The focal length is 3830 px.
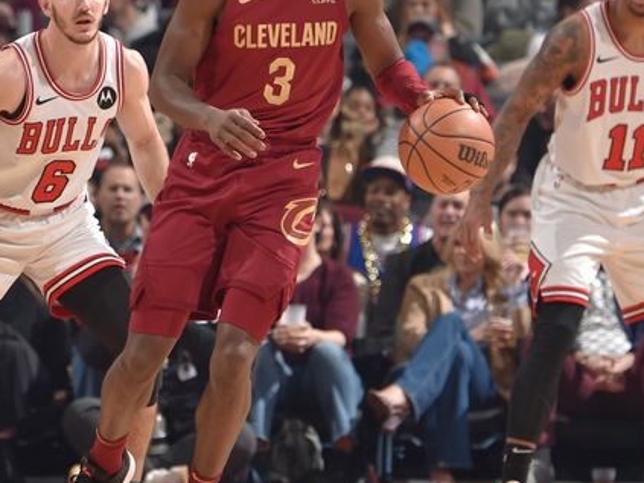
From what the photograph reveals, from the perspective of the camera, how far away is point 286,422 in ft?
62.6

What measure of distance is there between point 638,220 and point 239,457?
14.3 ft

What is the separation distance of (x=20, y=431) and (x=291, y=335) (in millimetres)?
1637

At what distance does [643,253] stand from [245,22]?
9.68ft

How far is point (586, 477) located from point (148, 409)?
284 inches

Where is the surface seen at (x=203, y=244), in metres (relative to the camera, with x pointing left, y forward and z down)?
(0.36, 11.76, 0.01)

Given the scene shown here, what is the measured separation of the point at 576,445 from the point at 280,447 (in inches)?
63.2

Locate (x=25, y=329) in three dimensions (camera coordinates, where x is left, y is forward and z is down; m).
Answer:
(1.55, 19.92, 0.46)

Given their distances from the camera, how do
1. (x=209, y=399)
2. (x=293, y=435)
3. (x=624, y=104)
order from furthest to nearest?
(x=293, y=435) > (x=624, y=104) > (x=209, y=399)

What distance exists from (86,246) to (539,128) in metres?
9.89

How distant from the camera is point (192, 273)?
1172 centimetres

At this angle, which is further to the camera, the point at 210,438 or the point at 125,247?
the point at 125,247

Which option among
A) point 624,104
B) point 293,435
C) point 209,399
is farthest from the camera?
point 293,435

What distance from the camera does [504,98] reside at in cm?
2393

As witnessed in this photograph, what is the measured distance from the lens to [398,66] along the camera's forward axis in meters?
12.2

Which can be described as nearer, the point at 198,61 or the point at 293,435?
the point at 198,61

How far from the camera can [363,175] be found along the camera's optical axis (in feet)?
71.9

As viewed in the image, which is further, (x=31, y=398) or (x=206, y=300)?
(x=31, y=398)

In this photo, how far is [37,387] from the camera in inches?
766

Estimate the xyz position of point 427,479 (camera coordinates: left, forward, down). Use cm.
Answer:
(-56, 2039, 126)

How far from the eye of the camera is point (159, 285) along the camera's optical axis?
1173 centimetres

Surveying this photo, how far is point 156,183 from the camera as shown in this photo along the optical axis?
43.6 feet

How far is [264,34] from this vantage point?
38.6 feet
